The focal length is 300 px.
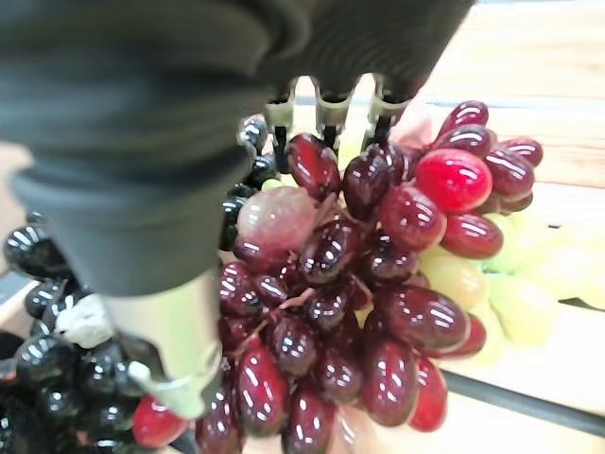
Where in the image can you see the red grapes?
(377, 285)

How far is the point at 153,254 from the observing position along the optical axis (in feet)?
0.20

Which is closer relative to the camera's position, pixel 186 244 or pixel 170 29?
pixel 170 29

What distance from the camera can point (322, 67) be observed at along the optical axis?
7.9 centimetres

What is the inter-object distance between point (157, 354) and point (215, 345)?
0.02 meters

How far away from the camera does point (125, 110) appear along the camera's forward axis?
45 millimetres

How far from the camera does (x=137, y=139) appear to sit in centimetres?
4.7

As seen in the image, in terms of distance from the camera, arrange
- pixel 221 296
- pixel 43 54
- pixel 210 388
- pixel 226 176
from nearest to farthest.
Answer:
pixel 43 54 → pixel 226 176 → pixel 210 388 → pixel 221 296

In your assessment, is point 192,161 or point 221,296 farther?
point 221,296

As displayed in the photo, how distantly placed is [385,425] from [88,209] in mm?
117

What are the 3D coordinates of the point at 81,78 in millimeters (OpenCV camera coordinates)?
(-30, -23, 43)

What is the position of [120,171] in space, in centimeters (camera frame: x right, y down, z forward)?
(-2.8, -1.2, 5.0)

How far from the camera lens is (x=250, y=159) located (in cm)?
6.8

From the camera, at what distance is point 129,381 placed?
0.12 meters

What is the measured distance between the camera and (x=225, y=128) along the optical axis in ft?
0.19

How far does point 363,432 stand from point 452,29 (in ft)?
0.55

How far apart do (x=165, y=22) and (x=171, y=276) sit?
4.6 cm

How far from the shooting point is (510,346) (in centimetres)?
16.5
